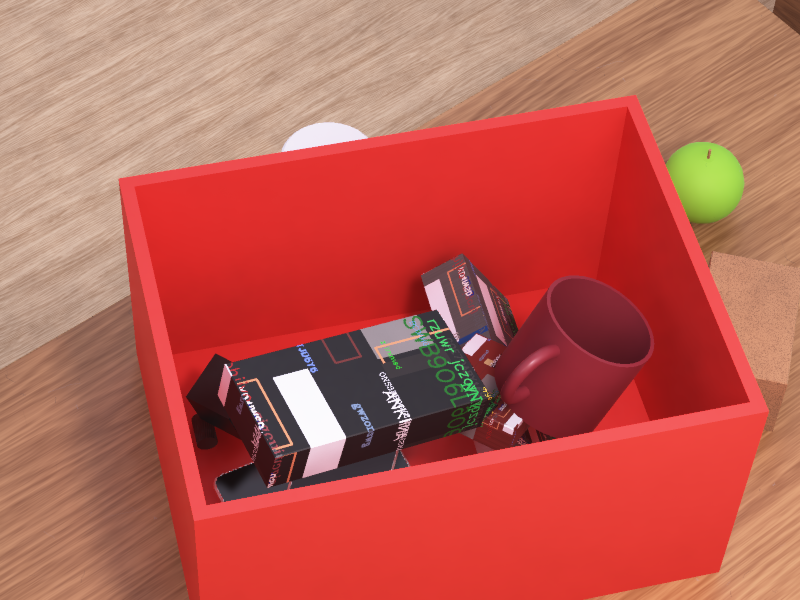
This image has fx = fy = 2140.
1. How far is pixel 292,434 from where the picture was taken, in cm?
147
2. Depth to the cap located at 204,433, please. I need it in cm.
168
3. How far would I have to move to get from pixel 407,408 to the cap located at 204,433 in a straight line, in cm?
24
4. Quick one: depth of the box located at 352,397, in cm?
150
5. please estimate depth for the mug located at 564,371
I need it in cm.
152
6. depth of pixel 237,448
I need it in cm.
170
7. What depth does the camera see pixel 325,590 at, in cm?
152
